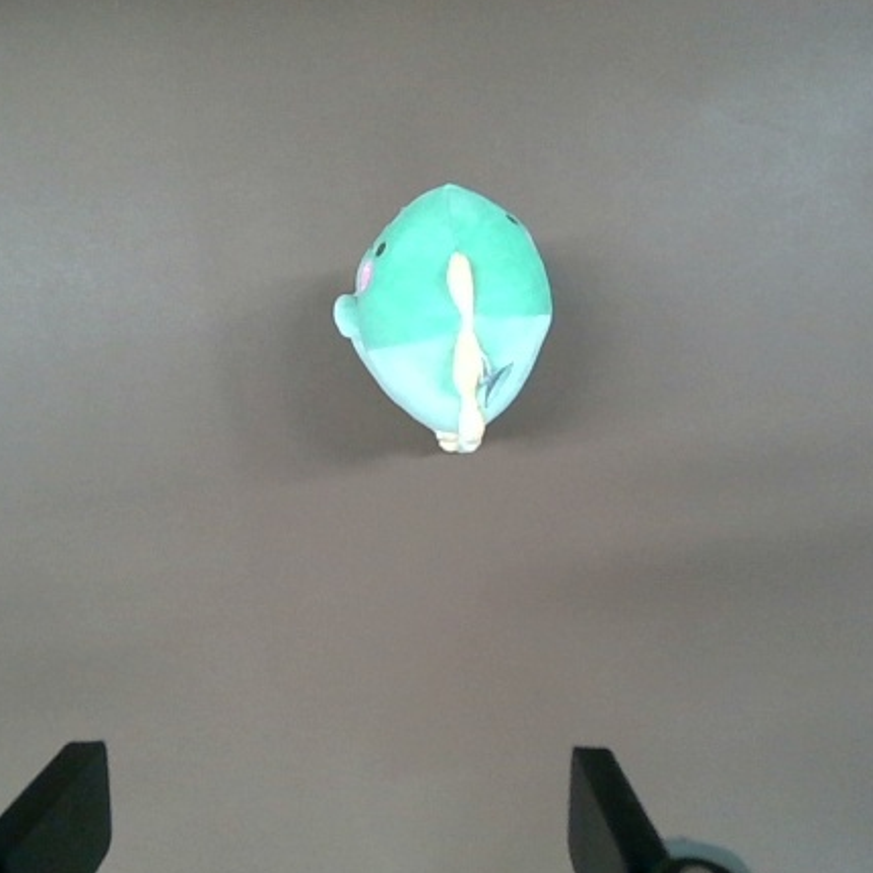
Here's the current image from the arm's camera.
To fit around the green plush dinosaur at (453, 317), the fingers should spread 10.6 centimetres.
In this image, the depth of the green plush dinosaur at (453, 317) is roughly 38.3 centimetres.
